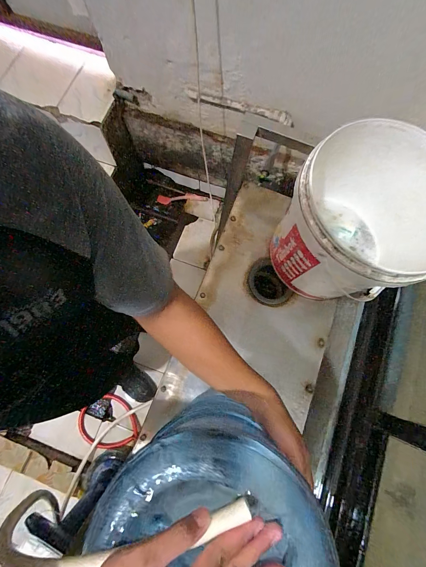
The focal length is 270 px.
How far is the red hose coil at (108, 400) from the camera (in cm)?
126.2
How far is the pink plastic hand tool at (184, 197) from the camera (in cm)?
162.0
